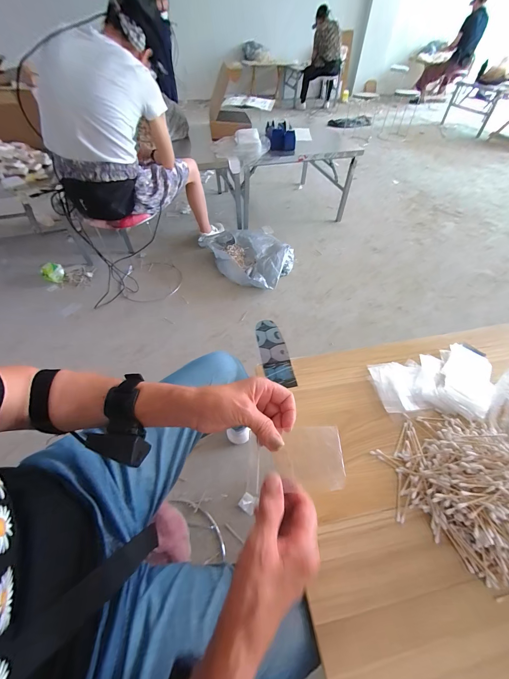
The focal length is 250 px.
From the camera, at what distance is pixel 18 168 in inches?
49.13

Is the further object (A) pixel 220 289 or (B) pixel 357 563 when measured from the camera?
(A) pixel 220 289

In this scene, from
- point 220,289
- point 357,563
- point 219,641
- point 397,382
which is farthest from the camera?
point 220,289

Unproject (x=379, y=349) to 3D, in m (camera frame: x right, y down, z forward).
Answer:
(0.282, 0.022, 0.569)

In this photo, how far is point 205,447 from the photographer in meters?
0.937

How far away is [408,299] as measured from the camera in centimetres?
139.3

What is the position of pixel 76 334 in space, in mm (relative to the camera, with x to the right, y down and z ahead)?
(-882, -24, 1254)

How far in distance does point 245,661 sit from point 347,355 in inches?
18.79

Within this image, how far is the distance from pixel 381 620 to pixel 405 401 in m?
0.315

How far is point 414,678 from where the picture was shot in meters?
0.285

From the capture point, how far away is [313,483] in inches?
10.66

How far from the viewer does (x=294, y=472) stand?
0.919ft

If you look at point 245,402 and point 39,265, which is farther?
point 39,265

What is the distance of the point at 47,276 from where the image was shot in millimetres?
1412

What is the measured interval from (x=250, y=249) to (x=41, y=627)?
1524 millimetres

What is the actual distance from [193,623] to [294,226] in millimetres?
1991

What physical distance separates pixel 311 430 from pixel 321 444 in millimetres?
18

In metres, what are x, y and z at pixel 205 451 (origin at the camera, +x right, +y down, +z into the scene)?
(-0.182, 0.412, 0.929)

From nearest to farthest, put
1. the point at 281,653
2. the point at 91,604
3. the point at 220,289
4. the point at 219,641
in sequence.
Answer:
1. the point at 219,641
2. the point at 91,604
3. the point at 281,653
4. the point at 220,289

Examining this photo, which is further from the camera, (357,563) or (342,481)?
(357,563)

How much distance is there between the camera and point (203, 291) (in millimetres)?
1427

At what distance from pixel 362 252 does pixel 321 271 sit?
0.369 meters

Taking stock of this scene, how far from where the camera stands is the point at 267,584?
0.677 feet
